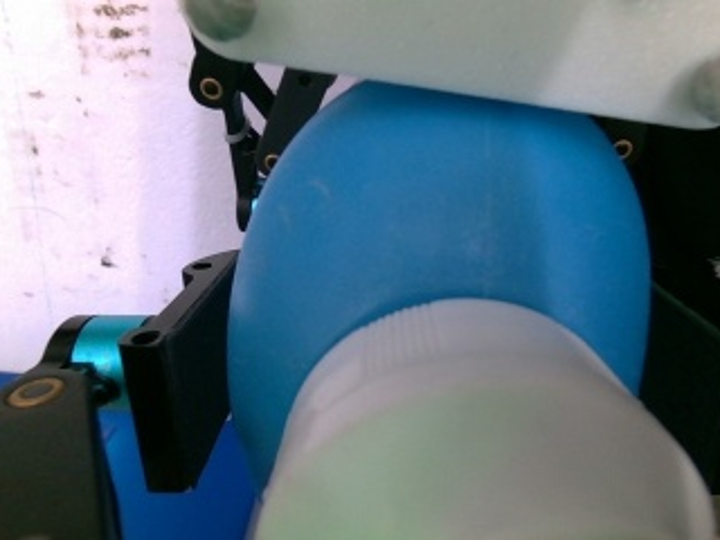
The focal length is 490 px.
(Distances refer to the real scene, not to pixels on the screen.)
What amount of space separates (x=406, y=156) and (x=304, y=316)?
3.2 centimetres

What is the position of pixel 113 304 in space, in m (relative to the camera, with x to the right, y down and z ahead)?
(-0.156, 0.022, 0.314)

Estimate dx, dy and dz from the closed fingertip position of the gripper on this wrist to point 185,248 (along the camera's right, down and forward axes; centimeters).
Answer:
(-12.1, -2.0, 19.0)

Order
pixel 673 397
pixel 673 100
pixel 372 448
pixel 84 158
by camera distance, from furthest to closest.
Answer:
pixel 84 158
pixel 673 397
pixel 673 100
pixel 372 448

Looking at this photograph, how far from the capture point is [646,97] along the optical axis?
76 mm

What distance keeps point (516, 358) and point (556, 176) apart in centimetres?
3.7

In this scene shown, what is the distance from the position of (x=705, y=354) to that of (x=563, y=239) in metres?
0.044

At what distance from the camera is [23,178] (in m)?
0.291

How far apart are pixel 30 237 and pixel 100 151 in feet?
0.235

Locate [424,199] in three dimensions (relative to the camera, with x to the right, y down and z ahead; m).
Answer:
(0.011, -0.012, 0.081)

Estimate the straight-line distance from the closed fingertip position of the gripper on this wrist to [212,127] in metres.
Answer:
0.215

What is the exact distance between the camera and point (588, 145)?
3.40 inches

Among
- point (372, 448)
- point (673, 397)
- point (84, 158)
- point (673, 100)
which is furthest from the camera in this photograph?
point (84, 158)

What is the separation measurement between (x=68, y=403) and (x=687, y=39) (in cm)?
10.9

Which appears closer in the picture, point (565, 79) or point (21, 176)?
point (565, 79)

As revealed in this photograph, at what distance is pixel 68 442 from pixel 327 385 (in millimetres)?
36

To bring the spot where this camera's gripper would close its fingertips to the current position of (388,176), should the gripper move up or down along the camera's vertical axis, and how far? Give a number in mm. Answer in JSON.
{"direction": "up", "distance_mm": 22}

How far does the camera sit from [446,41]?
0.244ft

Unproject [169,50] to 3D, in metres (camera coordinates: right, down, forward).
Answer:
(-0.104, -0.121, 0.270)

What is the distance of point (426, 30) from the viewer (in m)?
0.072

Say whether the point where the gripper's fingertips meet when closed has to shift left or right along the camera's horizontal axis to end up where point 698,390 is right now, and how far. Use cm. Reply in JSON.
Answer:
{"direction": "right", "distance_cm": 5.5}

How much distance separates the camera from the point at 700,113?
0.250ft

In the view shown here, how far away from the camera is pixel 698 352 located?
0.319 ft

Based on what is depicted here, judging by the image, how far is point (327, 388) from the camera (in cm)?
6.9

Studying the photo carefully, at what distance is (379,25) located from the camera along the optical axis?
0.236 ft

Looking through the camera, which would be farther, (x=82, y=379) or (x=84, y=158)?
(x=84, y=158)

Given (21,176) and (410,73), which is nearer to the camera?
(410,73)
